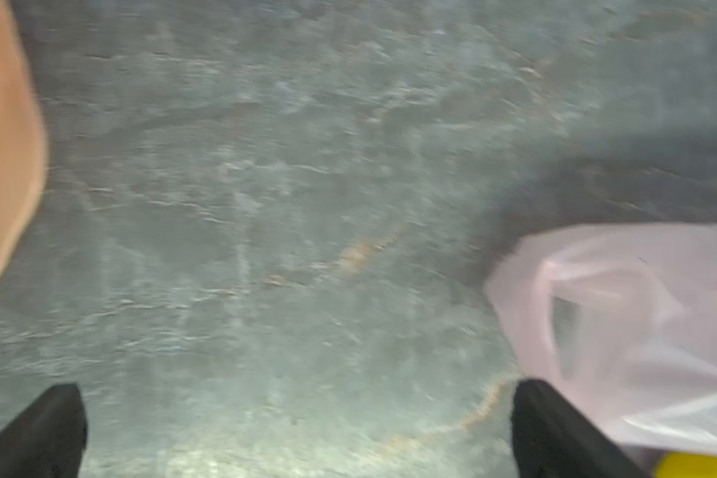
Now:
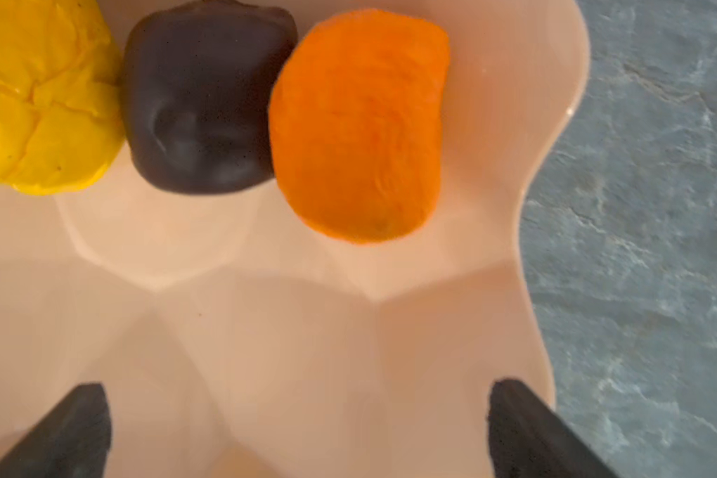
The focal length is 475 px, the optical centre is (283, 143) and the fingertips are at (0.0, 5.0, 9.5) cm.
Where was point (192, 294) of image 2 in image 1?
out of view
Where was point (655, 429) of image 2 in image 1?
[274, 186]
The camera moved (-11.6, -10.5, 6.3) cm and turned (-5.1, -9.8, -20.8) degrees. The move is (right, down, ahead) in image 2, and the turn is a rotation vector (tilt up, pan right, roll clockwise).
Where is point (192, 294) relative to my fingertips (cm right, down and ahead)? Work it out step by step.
In image 1: out of view, so can't triangulate
Estimated depth ≈ 18.2 cm
Right of the camera ≈ -3.5 cm
Down from the camera ≈ 5.4 cm
From the fingertips = (right, down, depth) - fingertips = (-3.5, 5.4, 18.2) - (0.0, 5.0, 9.5) = (-3.5, 0.4, 8.7) cm
Would the fingertips close on that exact spot? no
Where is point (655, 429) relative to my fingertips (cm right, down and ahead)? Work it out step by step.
In image 1: (274, 186)
Lens distortion: small
With the camera's turn undone = (274, 186) rotated by (5.1, 9.8, 20.8) degrees = (347, 153)
Parallax in x = 347 - 655 = -308 px
Pixels from centre = 347 - 283 = 64 px
Depth = (focal length × move right - pixels from centre × move ahead) / parallax = (475 × (-11.6) - 64 × 6.3) / (-308) = (-5510 - 403.2) / (-308) = -5913.2 / (-308) = 19.2 cm
Right of the camera ≈ 15.1 cm
Down from the camera ≈ 10.9 cm
From the fingertips = (right, down, depth) - fingertips = (15.1, 10.9, 19.2) - (0.0, 5.0, 9.5) = (15.1, 5.9, 9.7) cm
Would the fingertips close on that exact spot? no
